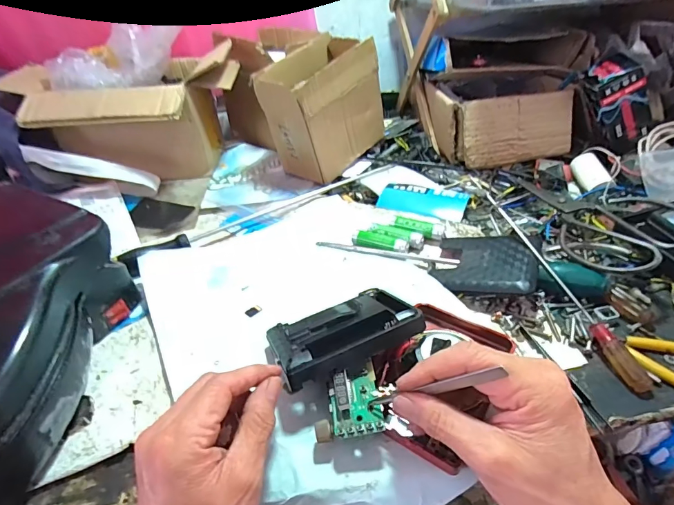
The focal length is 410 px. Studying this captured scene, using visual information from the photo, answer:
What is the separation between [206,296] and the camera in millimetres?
428

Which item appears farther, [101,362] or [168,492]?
[101,362]

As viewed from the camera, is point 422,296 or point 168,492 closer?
point 168,492

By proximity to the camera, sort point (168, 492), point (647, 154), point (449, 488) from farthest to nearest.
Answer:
1. point (647, 154)
2. point (449, 488)
3. point (168, 492)

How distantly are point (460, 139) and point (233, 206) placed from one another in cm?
31.7

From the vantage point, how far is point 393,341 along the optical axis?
1.075 ft

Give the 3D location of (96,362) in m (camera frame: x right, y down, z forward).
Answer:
(-0.223, 0.102, 0.379)

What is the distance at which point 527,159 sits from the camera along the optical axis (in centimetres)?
53.3

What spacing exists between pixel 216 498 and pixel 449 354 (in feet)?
0.508

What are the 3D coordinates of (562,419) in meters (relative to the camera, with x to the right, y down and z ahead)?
(0.120, 0.089, 0.219)

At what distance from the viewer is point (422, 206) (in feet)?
1.659

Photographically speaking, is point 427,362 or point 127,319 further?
point 127,319

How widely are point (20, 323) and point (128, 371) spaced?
10.4 cm

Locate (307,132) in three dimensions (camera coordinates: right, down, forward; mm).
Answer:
(-37, -152, 518)

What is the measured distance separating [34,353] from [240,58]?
1.623ft

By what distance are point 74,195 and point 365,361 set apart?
1.625 feet

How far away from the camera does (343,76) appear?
516 millimetres

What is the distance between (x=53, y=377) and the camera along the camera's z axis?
29.6cm

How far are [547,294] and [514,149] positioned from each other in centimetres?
23.0

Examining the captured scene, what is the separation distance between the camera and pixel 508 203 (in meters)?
0.492

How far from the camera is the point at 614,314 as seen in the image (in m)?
0.360

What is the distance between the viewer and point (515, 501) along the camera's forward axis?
0.719ft

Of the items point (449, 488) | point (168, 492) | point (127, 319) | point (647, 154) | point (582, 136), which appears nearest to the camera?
point (168, 492)
